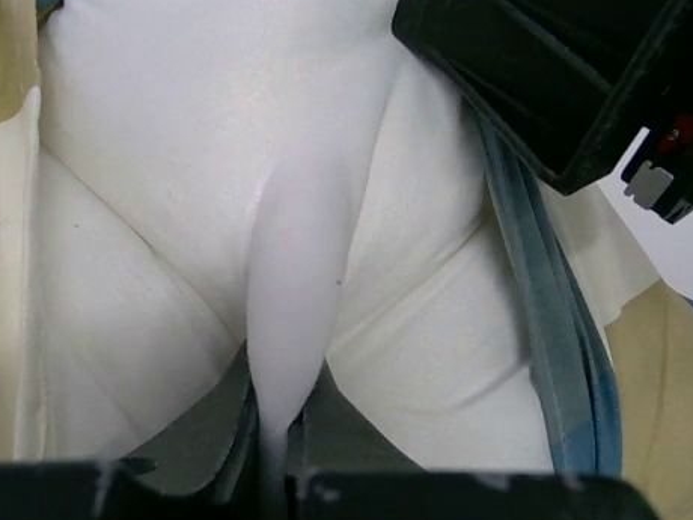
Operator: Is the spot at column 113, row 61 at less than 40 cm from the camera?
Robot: Yes
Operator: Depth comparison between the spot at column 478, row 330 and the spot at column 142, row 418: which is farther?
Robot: Comparing the spot at column 478, row 330 with the spot at column 142, row 418, the object at greater depth is the spot at column 478, row 330.
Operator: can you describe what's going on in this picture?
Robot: a dark gripper at the bottom is up against a big, soft white item with creases, and a fold of it is bunched up between the fingers. a blue strip runs down the right side, with a black boxy object above it. there are some tan areas near the edges too.
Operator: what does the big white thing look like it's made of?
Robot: soft fabric
